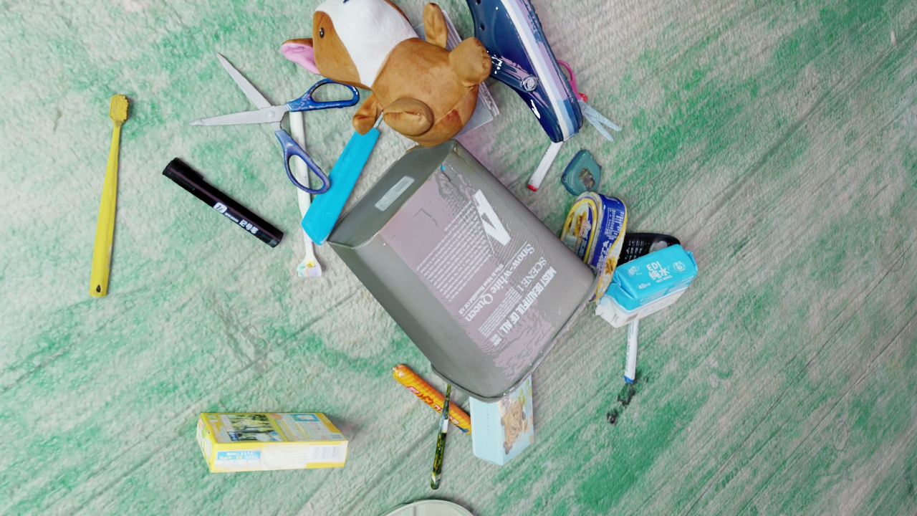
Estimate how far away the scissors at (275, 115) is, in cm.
66.7
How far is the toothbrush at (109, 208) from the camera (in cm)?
61.0
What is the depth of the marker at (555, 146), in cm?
86.3
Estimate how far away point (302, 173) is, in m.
0.691
